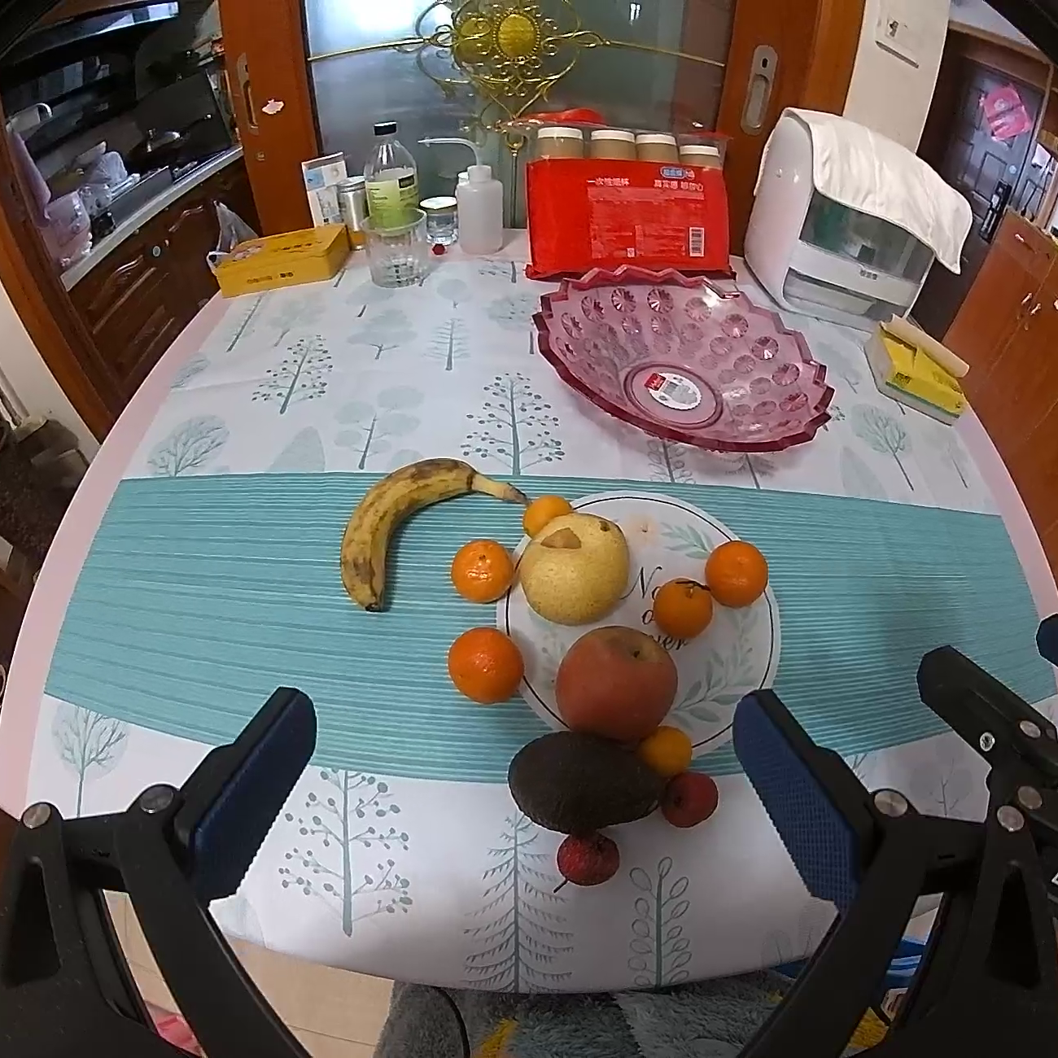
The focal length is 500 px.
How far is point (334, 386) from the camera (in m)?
0.452
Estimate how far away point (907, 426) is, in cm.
46.3
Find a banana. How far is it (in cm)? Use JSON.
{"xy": [424, 483], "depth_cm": 35.6}
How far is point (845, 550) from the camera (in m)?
0.367
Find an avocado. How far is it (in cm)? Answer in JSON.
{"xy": [573, 784], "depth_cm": 22.7}
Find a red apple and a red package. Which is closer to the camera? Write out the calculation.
Red apple: at (614, 688), depth ≈ 25.4 cm
Red package: at (592, 211), depth ≈ 49.1 cm
Compare the depths: 25.4 < 49.1
Closer: red apple
